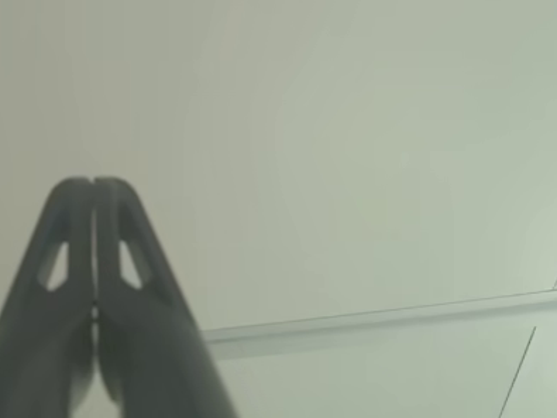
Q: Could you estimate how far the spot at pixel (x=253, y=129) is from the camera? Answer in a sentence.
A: The camera is 73.8 cm from the spot at pixel (x=253, y=129).
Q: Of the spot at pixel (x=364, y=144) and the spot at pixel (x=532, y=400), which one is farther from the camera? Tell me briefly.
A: The spot at pixel (x=532, y=400), by depth.
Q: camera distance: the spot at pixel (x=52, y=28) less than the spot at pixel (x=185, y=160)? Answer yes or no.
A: yes
